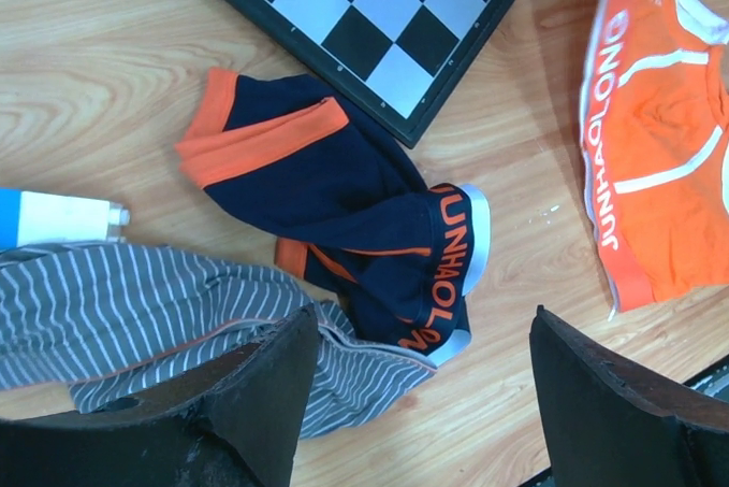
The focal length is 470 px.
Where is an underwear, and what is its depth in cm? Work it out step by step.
Position in the image: (297, 163)
Opposite edges: (198, 112), (465, 295)
Apparent size = √((465 − 198)² + (295 − 112)²) = 324 px
True size ≈ 20.8 cm
Distance from the camera = focal length × true size / apparent size = 470 × 20.8 / 324 = 30.2 cm
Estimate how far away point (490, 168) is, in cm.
36.7
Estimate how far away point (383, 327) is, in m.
0.32
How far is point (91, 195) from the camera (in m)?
0.27
